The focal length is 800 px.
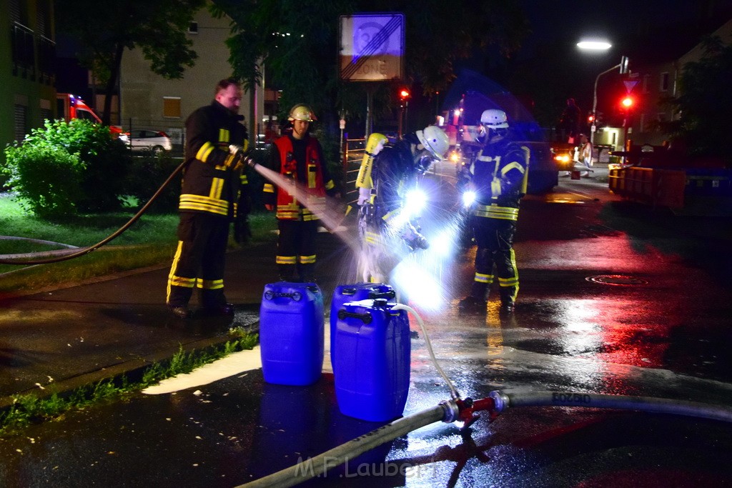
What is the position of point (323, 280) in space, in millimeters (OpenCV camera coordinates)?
(-526, 451, 9938)

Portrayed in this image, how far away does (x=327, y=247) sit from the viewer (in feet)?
41.7

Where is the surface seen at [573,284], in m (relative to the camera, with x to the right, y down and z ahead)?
(2.69, 0.52, 10.42)

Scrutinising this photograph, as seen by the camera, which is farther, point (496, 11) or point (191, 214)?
point (496, 11)

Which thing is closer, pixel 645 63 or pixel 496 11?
pixel 496 11

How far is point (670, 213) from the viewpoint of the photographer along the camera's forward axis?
61.9 feet

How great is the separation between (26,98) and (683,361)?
23566 millimetres

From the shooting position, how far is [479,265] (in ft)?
28.8

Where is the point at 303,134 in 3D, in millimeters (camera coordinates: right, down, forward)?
(-656, -1147, 8430)

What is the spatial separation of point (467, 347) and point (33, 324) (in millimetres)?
3772

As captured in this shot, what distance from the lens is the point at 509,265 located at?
858 centimetres

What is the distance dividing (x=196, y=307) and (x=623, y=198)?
57.1ft

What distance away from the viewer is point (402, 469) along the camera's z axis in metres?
4.45

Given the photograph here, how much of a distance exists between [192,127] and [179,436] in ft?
10.7

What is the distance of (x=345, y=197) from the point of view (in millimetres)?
19312

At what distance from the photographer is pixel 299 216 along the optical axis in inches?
332

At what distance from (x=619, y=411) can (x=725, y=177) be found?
1498 centimetres

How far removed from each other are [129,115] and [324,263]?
42.1 m

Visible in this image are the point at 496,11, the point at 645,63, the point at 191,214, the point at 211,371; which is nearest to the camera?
the point at 211,371

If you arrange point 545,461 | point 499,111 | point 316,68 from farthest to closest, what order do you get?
point 316,68 → point 499,111 → point 545,461

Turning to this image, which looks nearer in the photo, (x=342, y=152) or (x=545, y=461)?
(x=545, y=461)

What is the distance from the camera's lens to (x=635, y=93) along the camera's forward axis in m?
35.7

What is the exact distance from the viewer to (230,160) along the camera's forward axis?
7129mm
